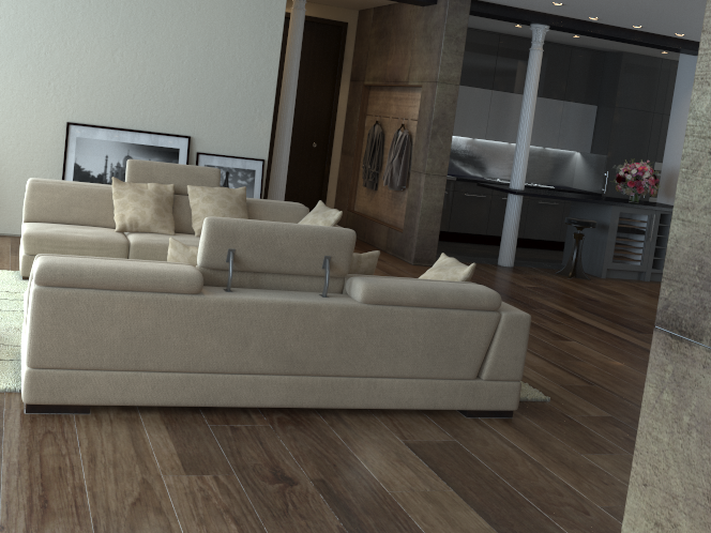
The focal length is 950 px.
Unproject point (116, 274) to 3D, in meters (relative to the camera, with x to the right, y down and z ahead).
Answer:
(-1.09, 0.04, 4.37)

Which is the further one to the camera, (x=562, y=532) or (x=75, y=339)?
(x=75, y=339)

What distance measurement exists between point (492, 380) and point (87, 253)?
11.5ft

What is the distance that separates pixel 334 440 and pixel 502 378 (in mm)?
1108

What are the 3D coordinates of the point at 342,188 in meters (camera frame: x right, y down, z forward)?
(-0.18, -1.06, 12.96)

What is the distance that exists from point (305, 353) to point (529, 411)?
4.78 feet

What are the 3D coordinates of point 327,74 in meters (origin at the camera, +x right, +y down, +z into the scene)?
(-0.39, -2.64, 12.92)

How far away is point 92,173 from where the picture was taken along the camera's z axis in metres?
9.14

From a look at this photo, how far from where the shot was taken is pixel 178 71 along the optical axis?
931 cm

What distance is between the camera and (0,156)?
893cm

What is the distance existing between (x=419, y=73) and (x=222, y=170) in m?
2.66

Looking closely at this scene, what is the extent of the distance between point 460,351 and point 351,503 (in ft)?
4.68

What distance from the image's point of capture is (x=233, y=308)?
458 centimetres

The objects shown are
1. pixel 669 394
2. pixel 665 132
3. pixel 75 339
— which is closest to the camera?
pixel 669 394

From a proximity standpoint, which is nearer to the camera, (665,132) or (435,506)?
(435,506)

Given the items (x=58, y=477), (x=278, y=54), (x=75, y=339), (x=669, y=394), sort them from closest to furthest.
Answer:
1. (x=669, y=394)
2. (x=58, y=477)
3. (x=75, y=339)
4. (x=278, y=54)

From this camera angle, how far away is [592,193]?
13780 mm

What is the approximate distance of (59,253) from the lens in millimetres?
7126

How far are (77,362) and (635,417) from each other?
3.16 m

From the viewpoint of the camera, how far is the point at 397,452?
176 inches

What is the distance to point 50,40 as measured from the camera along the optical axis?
29.1 feet

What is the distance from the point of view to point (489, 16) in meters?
10.8

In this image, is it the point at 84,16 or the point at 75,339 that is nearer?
the point at 75,339
